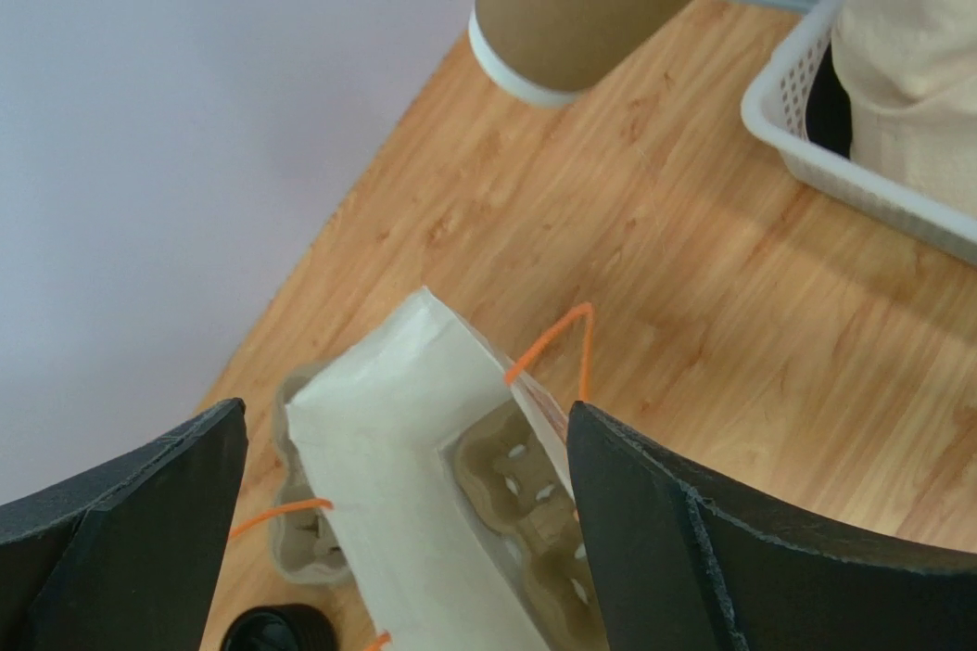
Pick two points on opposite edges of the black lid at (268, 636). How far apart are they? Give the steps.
Real span ≈ 10.1 cm
Edge pixels: (224, 636), (335, 636)
Span in pixels = 335 - 224 = 111 px
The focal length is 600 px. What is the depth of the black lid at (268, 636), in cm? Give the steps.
Depth = focal length * real span / span in pixels = 600 * 10.1 / 111 = 54.6 cm
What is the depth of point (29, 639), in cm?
6.3
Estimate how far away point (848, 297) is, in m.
0.489
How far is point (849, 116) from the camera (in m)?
0.486
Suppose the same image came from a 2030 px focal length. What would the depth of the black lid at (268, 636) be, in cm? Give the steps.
Depth = focal length * real span / span in pixels = 2030 * 10.1 / 111 = 184.7 cm
